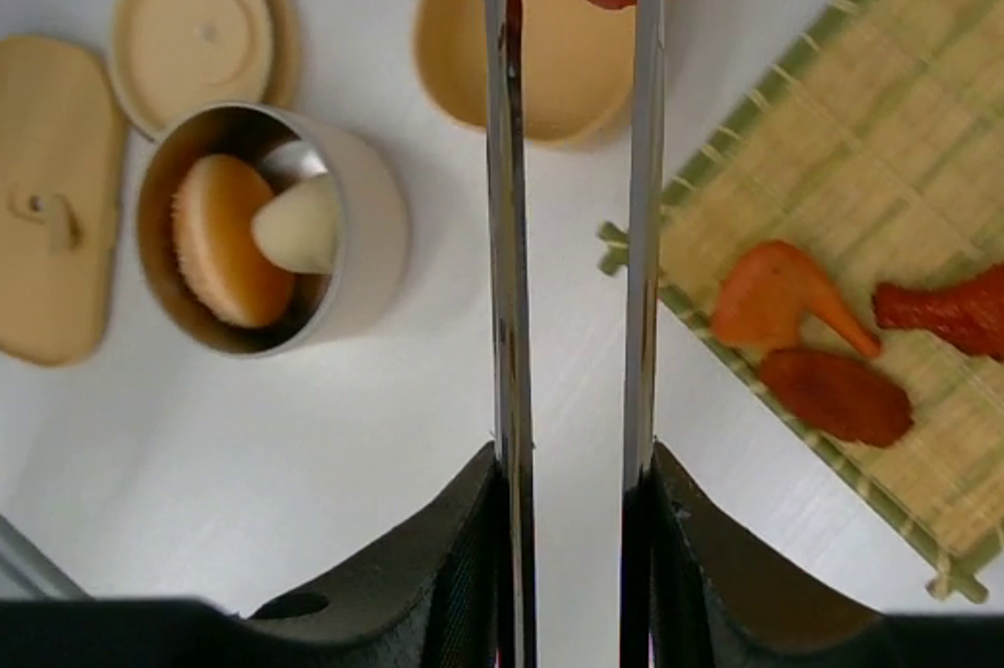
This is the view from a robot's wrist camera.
Input: If I flick the pale cream ball sideways toward whichever left-or-right border of the image is closest, does it go left or right? Answer in JSON.
Output: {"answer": "left"}
Input: Would turning the camera right swing it toward or away from the pale cream ball? Answer in JSON.
Output: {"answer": "away from"}
